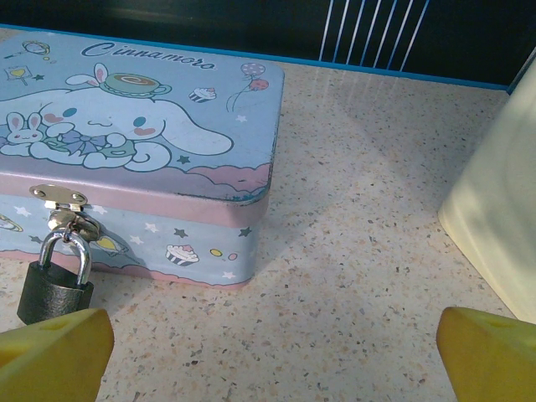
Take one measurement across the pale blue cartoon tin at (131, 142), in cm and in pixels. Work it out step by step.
Real size: about 14.2 cm
Edges: (114, 271), (144, 45)
Size in pixels = sqrt((144 - 114)^2 + (271 - 45)^2) = 228 px
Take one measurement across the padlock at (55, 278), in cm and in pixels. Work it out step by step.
Real size: about 3.1 cm
Edges: (27, 272), (93, 288)
Size in pixels = sqrt((93 - 27)^2 + (288 - 272)^2) = 68 px
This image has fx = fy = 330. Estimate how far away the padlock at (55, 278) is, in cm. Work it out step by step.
Distance = focal length * real size / size in pixels = 330 * 3.1 / 68 = 15.0 cm
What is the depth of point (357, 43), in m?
0.414
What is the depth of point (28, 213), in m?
0.149
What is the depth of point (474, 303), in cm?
19.2
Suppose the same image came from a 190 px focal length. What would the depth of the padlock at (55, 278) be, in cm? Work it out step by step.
Distance = focal length * real size / size in pixels = 190 * 3.1 / 68 = 8.7 cm
